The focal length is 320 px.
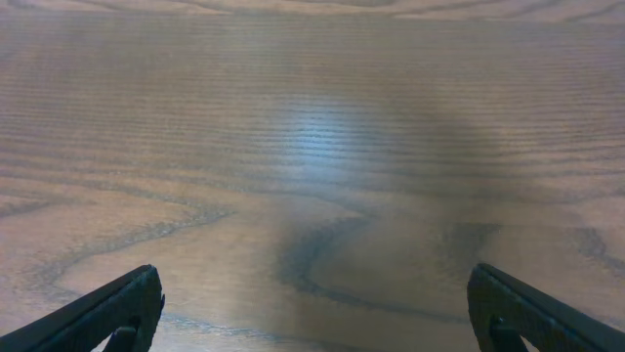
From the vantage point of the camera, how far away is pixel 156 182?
7.95 inches

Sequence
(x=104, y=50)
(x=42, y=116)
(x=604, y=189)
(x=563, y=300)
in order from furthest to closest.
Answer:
(x=104, y=50) → (x=42, y=116) → (x=604, y=189) → (x=563, y=300)

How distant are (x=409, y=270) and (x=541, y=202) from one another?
0.311 feet

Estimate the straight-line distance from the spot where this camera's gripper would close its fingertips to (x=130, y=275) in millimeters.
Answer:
50

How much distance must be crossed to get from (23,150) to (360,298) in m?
0.24

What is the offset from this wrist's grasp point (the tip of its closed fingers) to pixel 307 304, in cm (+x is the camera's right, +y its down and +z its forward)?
(-0.1, 3.4, 7.4)

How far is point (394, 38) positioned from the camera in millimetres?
257

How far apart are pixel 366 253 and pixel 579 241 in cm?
12.4

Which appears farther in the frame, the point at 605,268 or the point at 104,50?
the point at 104,50

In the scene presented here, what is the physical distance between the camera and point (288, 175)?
20.3 centimetres

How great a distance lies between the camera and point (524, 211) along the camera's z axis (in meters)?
0.19

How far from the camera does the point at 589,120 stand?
8.61 inches

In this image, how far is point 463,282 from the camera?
17.3cm

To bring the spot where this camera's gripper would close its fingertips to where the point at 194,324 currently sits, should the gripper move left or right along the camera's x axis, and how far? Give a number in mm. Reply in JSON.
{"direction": "left", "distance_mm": 60}

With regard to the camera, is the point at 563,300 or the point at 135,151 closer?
the point at 563,300

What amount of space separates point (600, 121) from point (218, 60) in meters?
0.28

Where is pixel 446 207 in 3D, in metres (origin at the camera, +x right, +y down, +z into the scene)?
(0.083, 0.020, 0.192)

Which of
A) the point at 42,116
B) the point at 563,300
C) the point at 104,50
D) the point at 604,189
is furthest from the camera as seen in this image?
the point at 104,50

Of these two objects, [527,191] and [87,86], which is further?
[87,86]

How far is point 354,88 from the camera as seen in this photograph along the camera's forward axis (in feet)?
0.77

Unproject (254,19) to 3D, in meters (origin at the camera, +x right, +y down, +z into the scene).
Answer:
(-0.047, -0.132, 0.269)

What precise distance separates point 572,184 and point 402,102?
0.12 meters

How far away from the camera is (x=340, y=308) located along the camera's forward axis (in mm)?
167

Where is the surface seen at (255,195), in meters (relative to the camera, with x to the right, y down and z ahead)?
(-0.034, 0.013, 0.197)

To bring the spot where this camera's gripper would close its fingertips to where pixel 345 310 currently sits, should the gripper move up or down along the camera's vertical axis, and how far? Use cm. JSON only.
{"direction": "down", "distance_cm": 3.7}

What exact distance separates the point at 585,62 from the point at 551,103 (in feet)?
0.18

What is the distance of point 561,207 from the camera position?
19.1 centimetres
